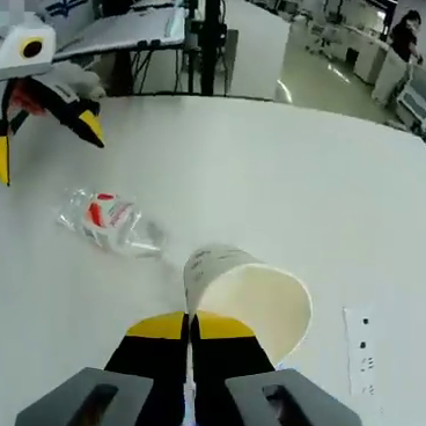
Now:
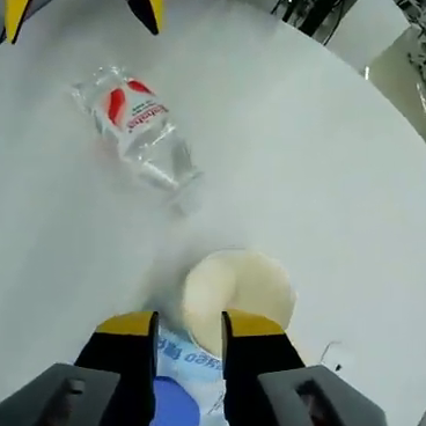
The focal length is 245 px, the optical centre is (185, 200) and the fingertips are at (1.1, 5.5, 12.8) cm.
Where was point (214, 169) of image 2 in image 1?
[186, 224]
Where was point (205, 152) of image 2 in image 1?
[174, 216]
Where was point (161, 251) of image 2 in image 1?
[165, 300]
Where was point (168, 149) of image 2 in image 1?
[143, 228]
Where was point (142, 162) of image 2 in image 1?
[130, 244]
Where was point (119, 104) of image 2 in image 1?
[98, 212]
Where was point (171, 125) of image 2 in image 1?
[138, 213]
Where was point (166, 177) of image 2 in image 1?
[150, 247]
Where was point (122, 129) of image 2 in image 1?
[107, 227]
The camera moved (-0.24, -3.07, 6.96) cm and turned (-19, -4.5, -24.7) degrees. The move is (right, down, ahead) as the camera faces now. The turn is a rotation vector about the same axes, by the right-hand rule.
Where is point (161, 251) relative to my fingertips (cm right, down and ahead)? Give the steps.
Same point in image 1: (165, 300)
Lens distortion: too large to triangulate
Depth ~ 20.5 cm
Right of the camera = (x - centre x) * depth / focal length = (161 - 185) * 20.5 / 245 = -2.0 cm
Down from the camera = (y - centre y) * depth / focal length = (251 - 200) * 20.5 / 245 = 4.3 cm
From the fingertips = (right, down, depth) - fingertips = (-2.0, 4.3, 20.5) - (1.1, 5.5, 12.8) = (-3.1, -1.2, 7.7) cm
Between the fingers? no
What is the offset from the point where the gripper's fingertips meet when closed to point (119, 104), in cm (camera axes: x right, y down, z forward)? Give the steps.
Same point in image 1: (98, 212)
Lens distortion: noticeable, but triangulation still works here
Corrected for the turn = (98, 212) rotated by (19, 4.5, 24.7) degrees = (135, 96)
Disparity in x = 135 - 119 = 16 px
Pixels from centre = 135 - 185 = -50 px
Depth = (focal length * move right - pixels from centre * move ahead) / disparity = (245 * (-0.24) - (-50) * 6.96) / 16 = (-58.8 - (-348)) / 16 = 289.2 / 16 = 18.1 cm
Right of the camera ~ -5.2 cm
Down from the camera ~ -7.7 cm
From the fingertips = (right, down, depth) - fingertips = (-5.2, -7.7, 18.1) - (1.1, 5.5, 12.8) = (-6.3, -13.2, 5.3) cm
Between the fingers? no
